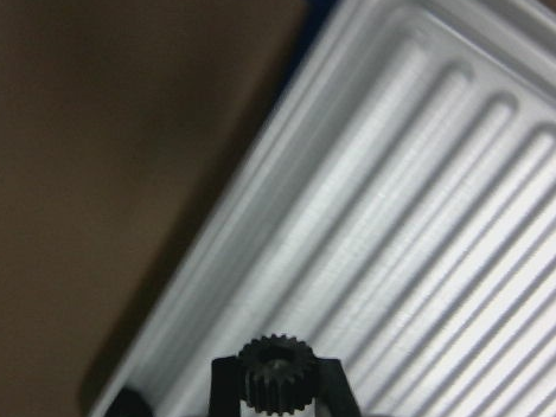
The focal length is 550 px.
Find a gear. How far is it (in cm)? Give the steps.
Position in the image: (279, 364)
Edges: (274, 334), (281, 413)
Span in the image = √((281 − 274)² + (413 − 334)²) = 79 px
Real span ≈ 2.1 cm
Depth = focal length × real span ÷ span in the image = 550 × 2.1 ÷ 79 = 14.6 cm
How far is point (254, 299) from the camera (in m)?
0.25
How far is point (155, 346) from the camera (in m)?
0.26
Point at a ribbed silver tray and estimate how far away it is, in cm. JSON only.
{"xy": [414, 219], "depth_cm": 23.4}
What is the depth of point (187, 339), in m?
0.26
